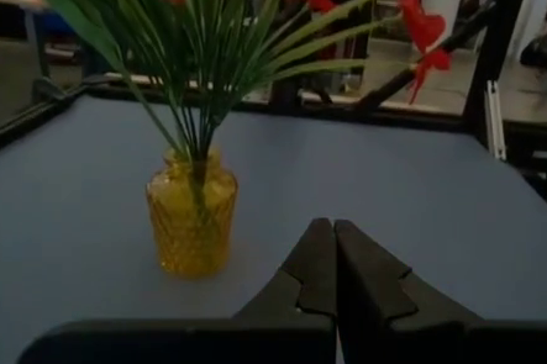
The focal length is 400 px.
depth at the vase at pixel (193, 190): 12.3 in.
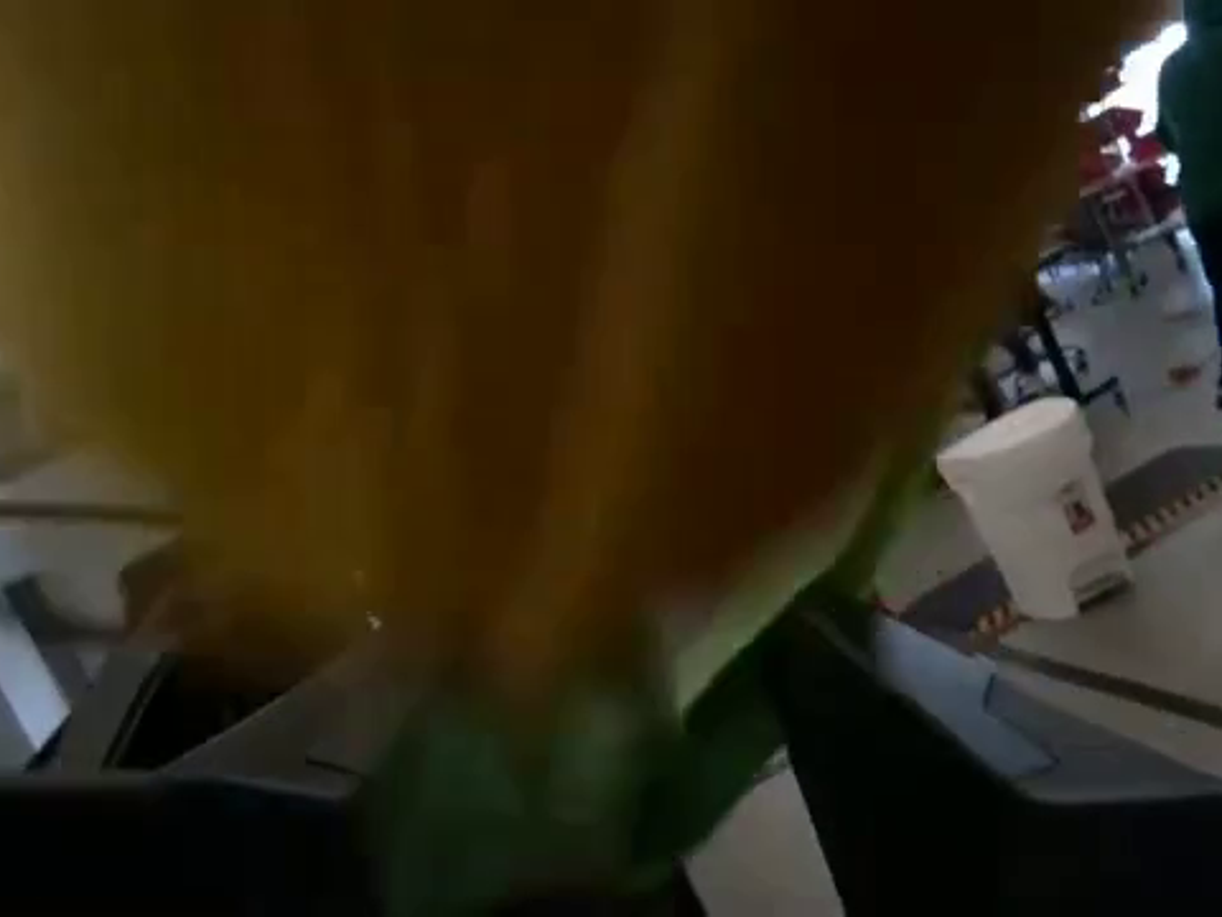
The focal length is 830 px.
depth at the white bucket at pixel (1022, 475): 98.3 in.
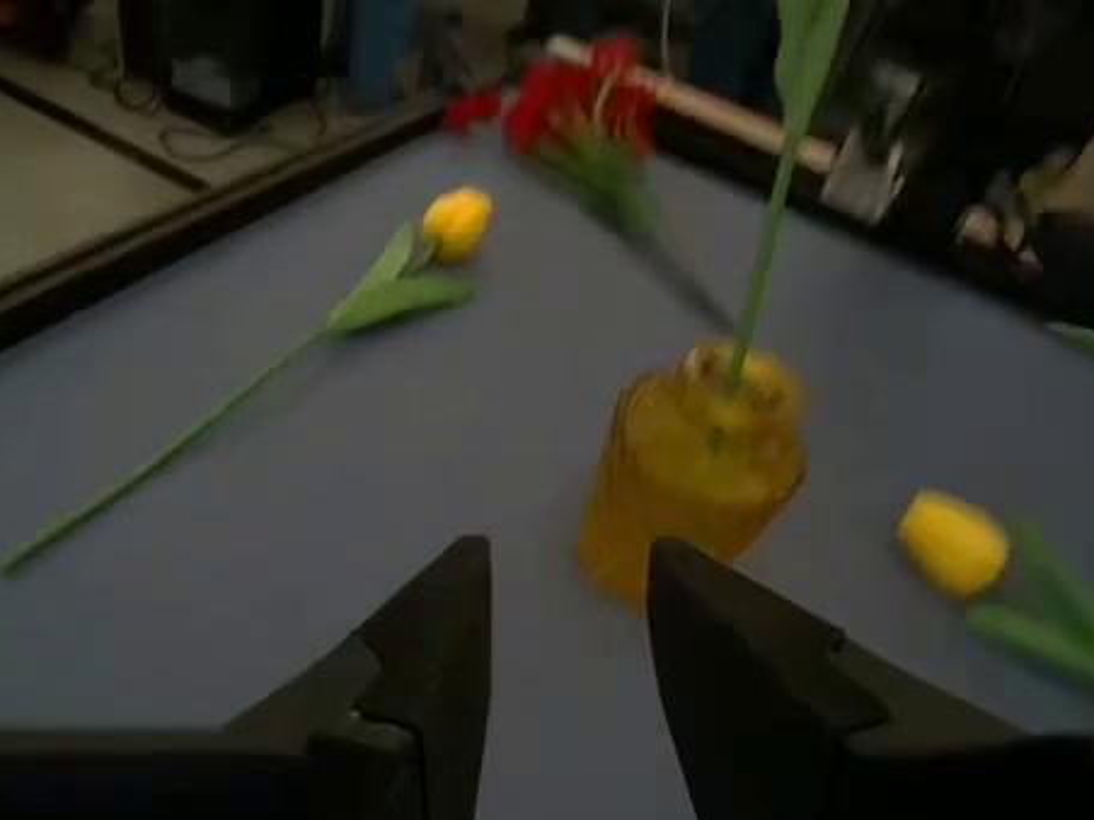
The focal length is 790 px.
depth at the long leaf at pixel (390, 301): 16.5 in.
